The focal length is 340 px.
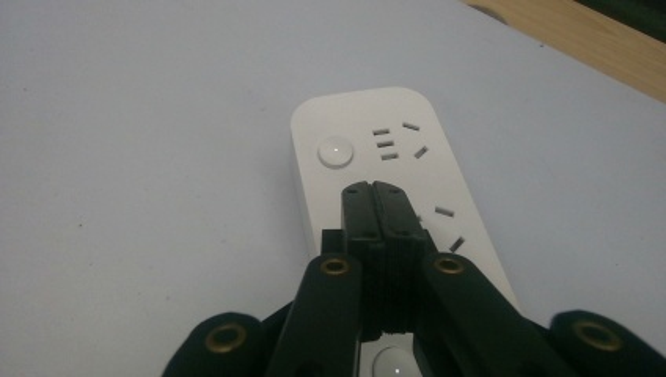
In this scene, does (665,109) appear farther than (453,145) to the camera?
Yes

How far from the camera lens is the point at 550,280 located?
0.160 meters

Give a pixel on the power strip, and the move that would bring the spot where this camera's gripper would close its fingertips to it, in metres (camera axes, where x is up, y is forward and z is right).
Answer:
[369,142], offset (0.026, 0.034, 0.007)

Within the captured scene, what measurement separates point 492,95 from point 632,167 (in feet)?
0.284

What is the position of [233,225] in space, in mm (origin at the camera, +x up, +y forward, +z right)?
(-17, 157, -46)

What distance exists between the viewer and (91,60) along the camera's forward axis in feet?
0.634

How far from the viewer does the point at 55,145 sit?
169mm

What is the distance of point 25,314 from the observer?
0.135 metres

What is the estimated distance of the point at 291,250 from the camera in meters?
0.154

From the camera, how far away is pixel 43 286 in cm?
14.0

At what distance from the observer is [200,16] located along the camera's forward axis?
0.215 meters

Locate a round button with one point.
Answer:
(335, 153)

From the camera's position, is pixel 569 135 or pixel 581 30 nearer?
pixel 569 135

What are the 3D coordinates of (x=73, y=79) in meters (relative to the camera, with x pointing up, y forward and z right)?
(0.060, 0.187, -0.143)

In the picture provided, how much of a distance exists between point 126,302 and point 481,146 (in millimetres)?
188

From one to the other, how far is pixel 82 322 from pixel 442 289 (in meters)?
0.144

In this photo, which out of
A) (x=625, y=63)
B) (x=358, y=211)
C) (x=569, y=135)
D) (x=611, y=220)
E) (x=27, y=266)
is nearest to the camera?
(x=358, y=211)

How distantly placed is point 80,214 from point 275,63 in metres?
0.127

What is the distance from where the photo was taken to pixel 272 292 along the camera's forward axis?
0.478 feet
